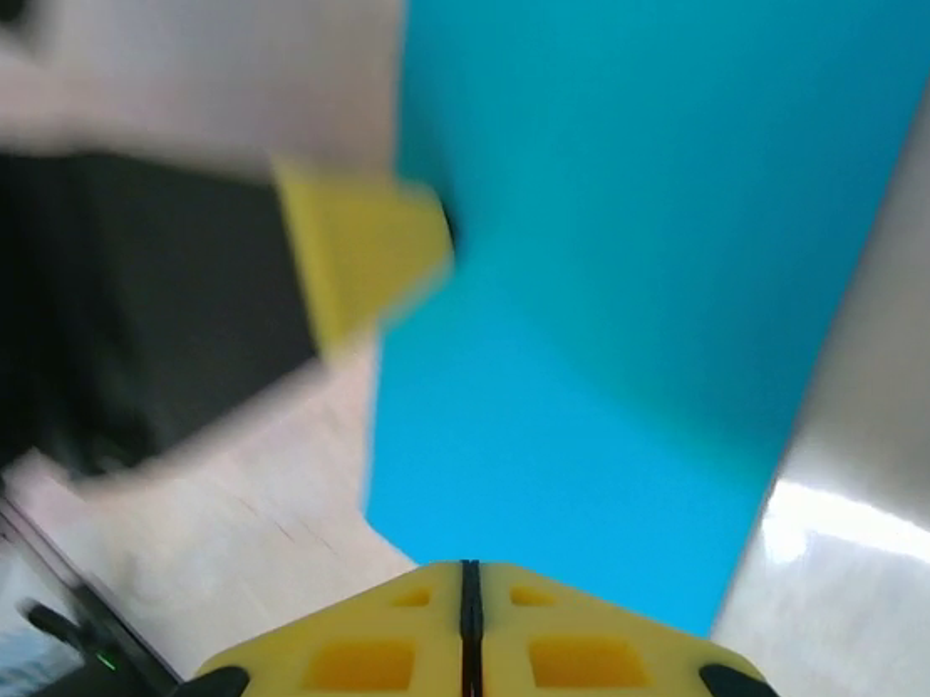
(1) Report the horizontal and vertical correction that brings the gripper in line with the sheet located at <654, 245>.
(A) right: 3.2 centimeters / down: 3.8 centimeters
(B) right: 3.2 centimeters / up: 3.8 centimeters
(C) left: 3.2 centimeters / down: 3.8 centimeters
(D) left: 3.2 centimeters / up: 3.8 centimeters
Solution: (B)
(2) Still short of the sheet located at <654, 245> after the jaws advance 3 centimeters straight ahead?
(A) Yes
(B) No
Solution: (A)
